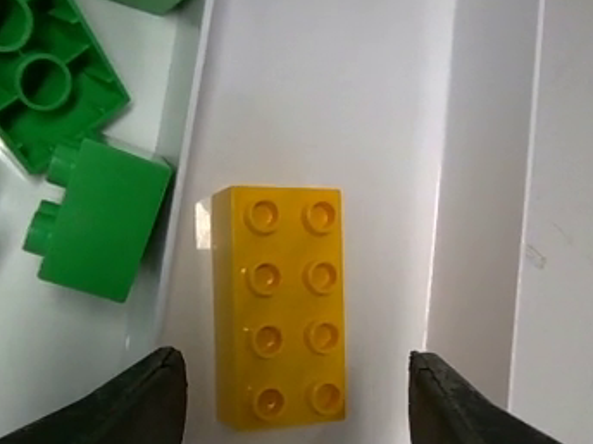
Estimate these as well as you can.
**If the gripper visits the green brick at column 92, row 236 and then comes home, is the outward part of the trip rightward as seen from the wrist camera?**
no

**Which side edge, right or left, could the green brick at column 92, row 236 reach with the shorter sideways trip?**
left

